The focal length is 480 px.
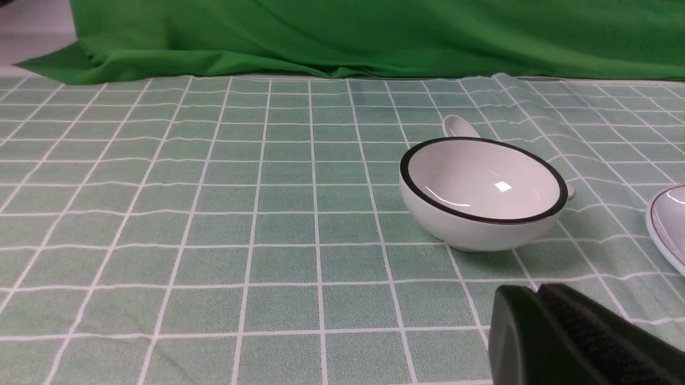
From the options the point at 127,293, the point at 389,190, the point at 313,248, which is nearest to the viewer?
the point at 127,293

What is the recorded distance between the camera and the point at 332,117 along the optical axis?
523 mm

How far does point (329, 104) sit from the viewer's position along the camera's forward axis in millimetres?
548

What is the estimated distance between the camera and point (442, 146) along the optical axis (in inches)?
14.76

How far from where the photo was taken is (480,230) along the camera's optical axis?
298mm

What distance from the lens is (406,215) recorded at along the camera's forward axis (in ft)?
1.257

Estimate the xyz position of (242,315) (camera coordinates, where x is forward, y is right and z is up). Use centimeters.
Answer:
(29.1, -6.1, -7.0)

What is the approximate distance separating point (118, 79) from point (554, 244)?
500 millimetres

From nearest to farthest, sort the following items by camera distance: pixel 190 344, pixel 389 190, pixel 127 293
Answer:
pixel 190 344
pixel 127 293
pixel 389 190

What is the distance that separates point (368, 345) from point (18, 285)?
21.9cm

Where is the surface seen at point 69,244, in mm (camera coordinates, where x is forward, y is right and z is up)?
(335, -189, -32)

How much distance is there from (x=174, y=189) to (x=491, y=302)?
0.259 meters

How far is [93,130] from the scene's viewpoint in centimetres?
47.0

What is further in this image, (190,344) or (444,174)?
(444,174)

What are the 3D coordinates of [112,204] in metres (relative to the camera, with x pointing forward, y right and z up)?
(0.375, -0.179, -0.005)

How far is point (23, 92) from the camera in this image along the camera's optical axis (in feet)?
1.748

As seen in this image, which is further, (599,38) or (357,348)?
(599,38)

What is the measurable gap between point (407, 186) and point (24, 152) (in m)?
0.345

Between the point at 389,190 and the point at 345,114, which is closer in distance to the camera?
the point at 389,190

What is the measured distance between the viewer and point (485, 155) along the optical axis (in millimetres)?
377

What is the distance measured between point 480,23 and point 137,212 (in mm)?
466

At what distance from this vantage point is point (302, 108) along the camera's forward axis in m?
0.537

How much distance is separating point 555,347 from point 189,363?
0.220 m
